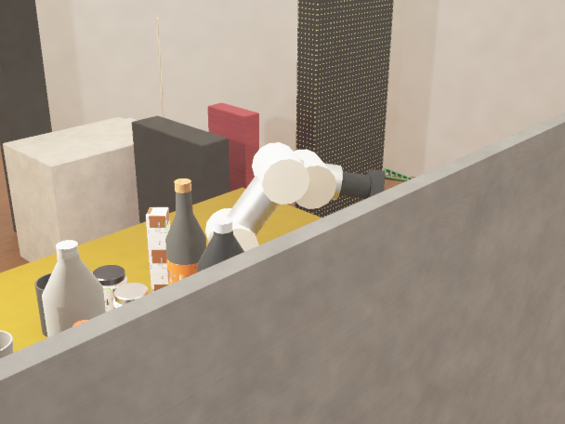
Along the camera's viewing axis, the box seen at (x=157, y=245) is one hundred forty-two centimetres out.
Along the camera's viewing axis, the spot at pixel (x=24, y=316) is one hundred forty-two centimetres out.
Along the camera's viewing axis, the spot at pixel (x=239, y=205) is one hundred fifty-one centimetres out.
